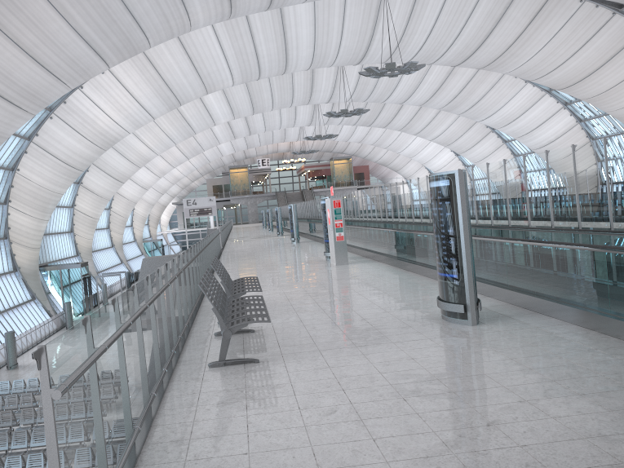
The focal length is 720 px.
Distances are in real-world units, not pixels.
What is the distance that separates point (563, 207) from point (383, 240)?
7612 millimetres

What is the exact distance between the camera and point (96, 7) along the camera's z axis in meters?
27.8

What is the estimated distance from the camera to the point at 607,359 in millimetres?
6541

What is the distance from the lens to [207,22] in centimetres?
3377

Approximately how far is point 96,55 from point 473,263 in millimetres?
25889

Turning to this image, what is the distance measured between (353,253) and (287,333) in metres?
14.6

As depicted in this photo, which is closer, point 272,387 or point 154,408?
point 154,408

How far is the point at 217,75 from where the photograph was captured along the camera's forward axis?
158 feet

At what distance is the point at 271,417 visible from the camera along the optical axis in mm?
5594

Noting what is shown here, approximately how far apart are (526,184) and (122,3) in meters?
20.6

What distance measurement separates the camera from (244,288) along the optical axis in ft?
36.1

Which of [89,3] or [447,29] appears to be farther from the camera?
[447,29]

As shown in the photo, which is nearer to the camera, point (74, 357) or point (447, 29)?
point (74, 357)

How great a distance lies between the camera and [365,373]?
6.77 metres

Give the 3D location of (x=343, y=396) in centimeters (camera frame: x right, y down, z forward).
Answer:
(26, 134, 603)

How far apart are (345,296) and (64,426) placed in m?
9.31

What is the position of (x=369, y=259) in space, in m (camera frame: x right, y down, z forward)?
(1.61, 0.72, 20.52)

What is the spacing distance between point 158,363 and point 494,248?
581 centimetres

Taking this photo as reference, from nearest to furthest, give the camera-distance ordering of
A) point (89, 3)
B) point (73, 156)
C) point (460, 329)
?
point (460, 329), point (89, 3), point (73, 156)

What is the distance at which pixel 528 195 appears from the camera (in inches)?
521

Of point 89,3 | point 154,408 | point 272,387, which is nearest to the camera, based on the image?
point 154,408

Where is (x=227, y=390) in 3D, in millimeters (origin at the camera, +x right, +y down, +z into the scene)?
(-759, 1415, 6564)

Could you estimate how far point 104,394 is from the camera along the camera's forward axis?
4.52m
